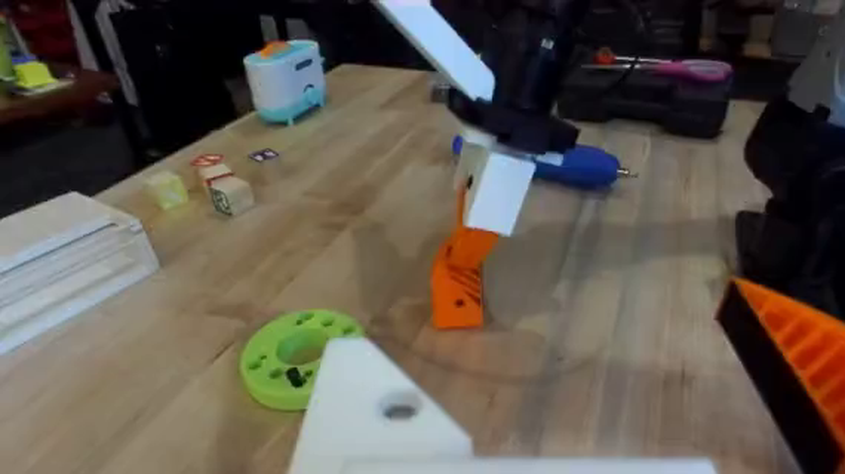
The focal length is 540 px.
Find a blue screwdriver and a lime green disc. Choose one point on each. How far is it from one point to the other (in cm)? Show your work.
Blue screwdriver: at (590, 169), depth ≈ 59.9 cm
Lime green disc: at (282, 354), depth ≈ 39.5 cm
Gap across the image ≈ 32.2 cm
Depth gap = 59.9 − 39.5 = 20.4 cm
Total distance = √(gap across the image² + depth gap²) = √(32.2² + 20.4²) = 38.1 cm
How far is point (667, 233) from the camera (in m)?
0.546
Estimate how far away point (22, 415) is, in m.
0.369
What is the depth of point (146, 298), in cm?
47.1
